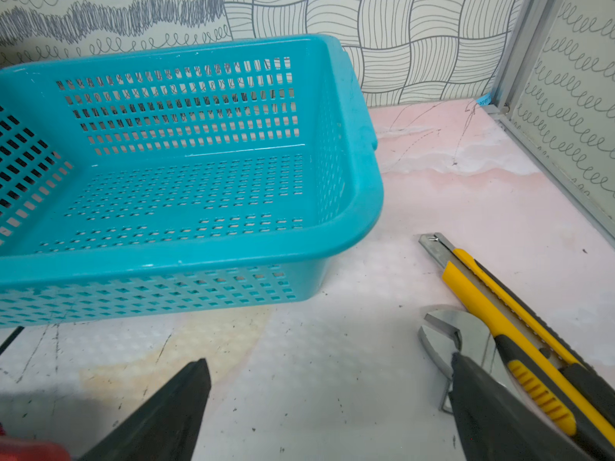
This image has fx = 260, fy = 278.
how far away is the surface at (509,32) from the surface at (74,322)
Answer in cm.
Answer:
About 58.2 centimetres.
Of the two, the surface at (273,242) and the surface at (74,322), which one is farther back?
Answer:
Looks like the surface at (74,322).
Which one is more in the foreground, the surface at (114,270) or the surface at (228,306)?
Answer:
The surface at (114,270) is in front.
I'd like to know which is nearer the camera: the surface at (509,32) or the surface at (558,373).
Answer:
Going with the surface at (558,373).
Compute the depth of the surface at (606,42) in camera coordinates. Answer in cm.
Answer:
Maybe 24.6 centimetres.
